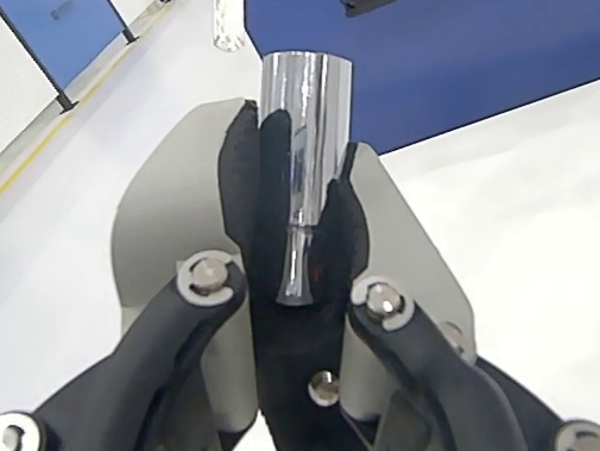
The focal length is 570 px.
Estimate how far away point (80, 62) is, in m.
4.852
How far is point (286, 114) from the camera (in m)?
0.124
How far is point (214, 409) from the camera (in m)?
0.089
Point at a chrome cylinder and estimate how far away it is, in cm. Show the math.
Position in the image: (301, 82)
Edges: (305, 52), (305, 305)
Span in the image = 305 - 52 = 253 px
Real span ≈ 5.3 cm
Depth = focal length · real span / span in the image = 570 · 5.3 / 253 = 11.9 cm
